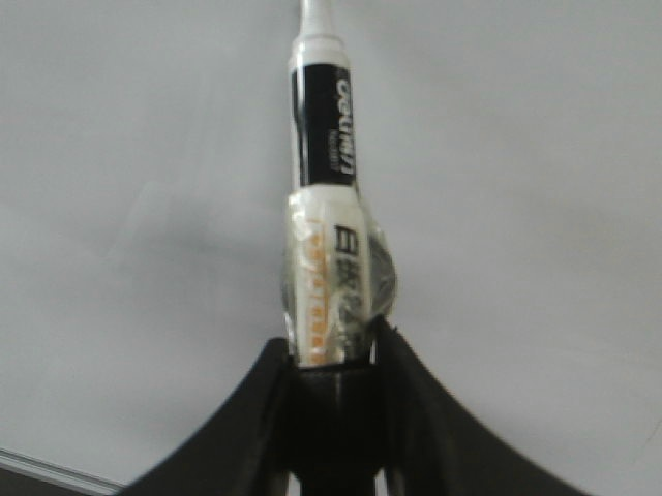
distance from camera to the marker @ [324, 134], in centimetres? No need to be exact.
Looks like 12 cm.
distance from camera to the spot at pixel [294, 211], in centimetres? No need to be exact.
Looks like 11 cm.
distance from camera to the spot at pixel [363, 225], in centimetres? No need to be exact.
Looks like 11 cm.
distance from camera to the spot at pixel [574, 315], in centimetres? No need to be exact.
Looks like 19 cm.
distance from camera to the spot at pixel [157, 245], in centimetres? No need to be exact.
Looks like 20 cm.
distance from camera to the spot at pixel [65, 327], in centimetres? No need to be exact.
Looks like 23 cm.
